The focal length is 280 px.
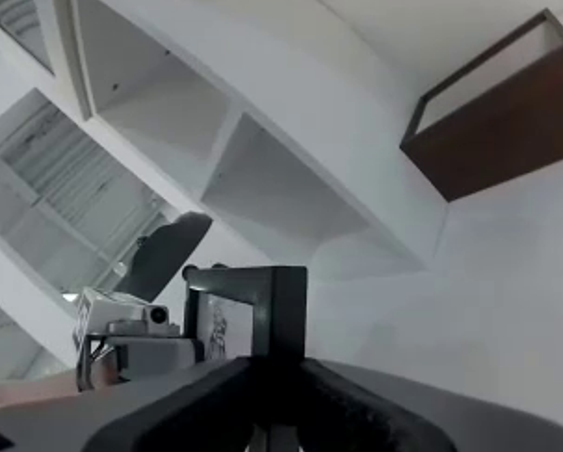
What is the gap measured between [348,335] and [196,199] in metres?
0.321

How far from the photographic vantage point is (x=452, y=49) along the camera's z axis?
0.295 metres

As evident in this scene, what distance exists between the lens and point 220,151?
1.021 feet

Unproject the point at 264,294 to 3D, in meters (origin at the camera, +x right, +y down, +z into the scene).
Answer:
(-0.006, 0.026, 0.106)

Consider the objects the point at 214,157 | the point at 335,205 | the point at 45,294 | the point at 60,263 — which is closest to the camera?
the point at 214,157

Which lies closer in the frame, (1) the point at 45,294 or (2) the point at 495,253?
(2) the point at 495,253

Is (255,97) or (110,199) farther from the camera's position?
(110,199)

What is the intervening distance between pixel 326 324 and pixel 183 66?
549mm

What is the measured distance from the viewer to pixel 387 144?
11.59 inches

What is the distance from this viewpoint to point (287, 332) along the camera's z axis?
10.2 cm

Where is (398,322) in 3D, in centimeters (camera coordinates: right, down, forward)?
(11.8, 9.8, 26.4)

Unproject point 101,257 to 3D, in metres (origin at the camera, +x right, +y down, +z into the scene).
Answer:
(-3.298, 0.587, 4.621)

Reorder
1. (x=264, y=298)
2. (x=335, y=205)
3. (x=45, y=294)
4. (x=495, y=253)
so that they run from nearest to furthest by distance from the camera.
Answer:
(x=264, y=298) → (x=495, y=253) → (x=335, y=205) → (x=45, y=294)

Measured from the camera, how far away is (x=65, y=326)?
1124 mm

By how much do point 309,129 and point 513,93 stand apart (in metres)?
0.186

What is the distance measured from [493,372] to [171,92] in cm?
60.4

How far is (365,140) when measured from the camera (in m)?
0.279

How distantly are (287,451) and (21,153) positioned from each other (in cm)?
267.5

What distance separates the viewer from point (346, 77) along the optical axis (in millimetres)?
296

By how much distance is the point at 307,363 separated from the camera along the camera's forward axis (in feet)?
0.336

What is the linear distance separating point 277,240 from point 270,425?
0.409m

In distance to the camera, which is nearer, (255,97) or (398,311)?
(255,97)

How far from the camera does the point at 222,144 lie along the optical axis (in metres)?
0.298
